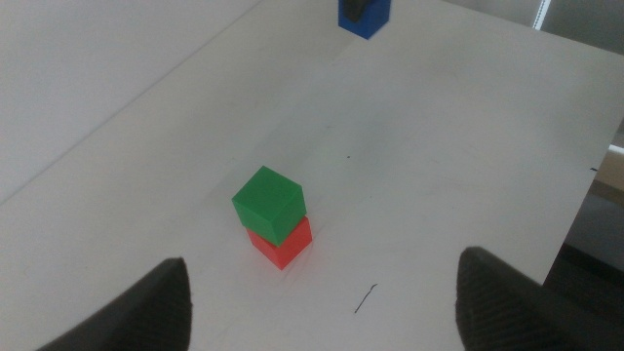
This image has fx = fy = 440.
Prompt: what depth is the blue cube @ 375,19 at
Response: 483 mm

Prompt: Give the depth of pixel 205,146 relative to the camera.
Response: 652 mm

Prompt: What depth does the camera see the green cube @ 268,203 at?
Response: 419 mm

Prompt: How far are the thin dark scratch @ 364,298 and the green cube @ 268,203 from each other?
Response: 151 mm

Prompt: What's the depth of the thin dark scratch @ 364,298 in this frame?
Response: 469 mm

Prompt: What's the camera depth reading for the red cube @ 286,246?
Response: 468 mm

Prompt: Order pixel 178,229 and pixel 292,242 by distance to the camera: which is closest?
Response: pixel 292,242

